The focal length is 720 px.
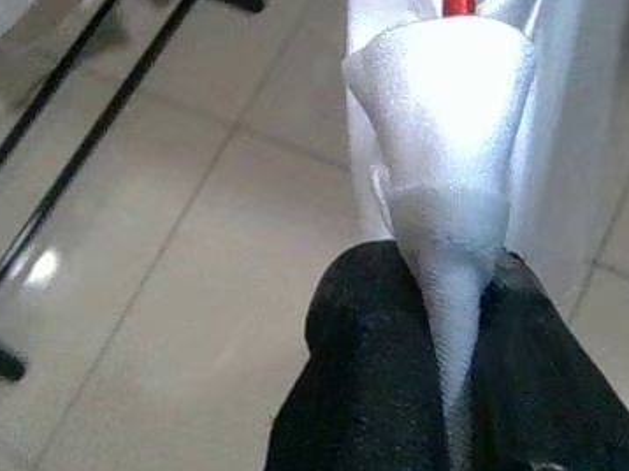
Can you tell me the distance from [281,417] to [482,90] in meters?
0.039

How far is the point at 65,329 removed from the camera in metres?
1.003

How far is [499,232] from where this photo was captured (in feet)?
0.240

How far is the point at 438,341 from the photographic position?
69 mm

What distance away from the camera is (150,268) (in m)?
1.010

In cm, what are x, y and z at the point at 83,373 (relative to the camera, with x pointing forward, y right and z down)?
(97.5, -30.5, 18.3)

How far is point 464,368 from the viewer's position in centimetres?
6.8

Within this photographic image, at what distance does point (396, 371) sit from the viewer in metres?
0.064

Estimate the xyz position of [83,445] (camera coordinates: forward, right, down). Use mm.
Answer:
(944, -295, 270)

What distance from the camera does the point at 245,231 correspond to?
0.999 m

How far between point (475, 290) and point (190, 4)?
117.6 cm

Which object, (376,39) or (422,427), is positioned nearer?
(422,427)

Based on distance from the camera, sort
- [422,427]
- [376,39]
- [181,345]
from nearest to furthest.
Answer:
[422,427] < [376,39] < [181,345]

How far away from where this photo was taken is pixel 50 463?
3.114 ft

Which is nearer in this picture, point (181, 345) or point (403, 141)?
point (403, 141)

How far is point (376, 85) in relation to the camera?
0.079 meters

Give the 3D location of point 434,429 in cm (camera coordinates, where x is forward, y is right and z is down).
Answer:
(6.1, 1.0, 1.7)

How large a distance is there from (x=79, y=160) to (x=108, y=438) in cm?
41.8

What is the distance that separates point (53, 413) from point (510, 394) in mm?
999

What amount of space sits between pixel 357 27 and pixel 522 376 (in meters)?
0.076

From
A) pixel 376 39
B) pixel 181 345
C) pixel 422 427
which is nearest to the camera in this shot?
pixel 422 427
